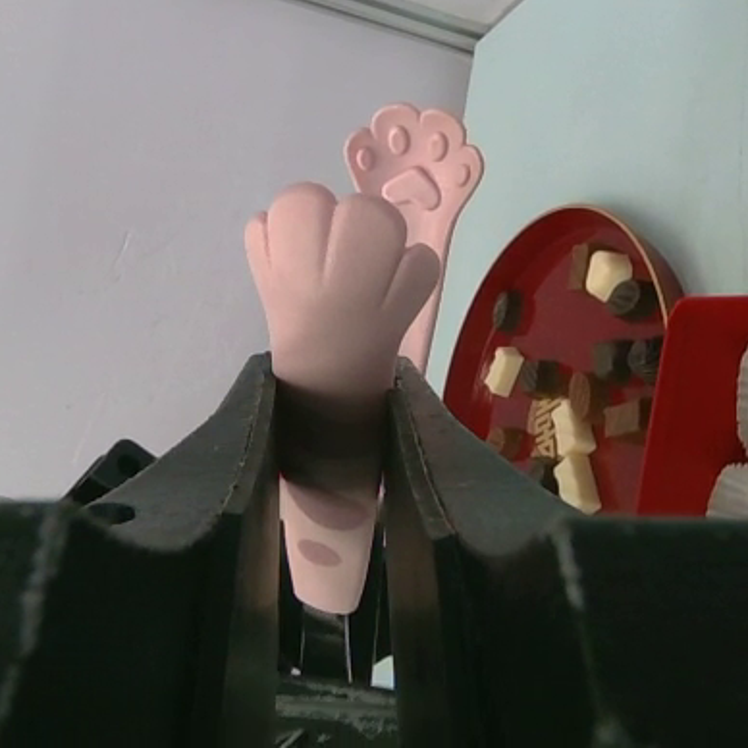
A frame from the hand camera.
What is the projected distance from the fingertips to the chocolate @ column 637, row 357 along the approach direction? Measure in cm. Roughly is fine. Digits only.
16
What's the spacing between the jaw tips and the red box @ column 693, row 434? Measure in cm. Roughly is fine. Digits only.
26
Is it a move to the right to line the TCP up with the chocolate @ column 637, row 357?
yes
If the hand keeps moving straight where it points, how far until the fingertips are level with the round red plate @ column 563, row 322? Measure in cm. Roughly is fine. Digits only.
24
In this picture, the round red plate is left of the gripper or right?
right
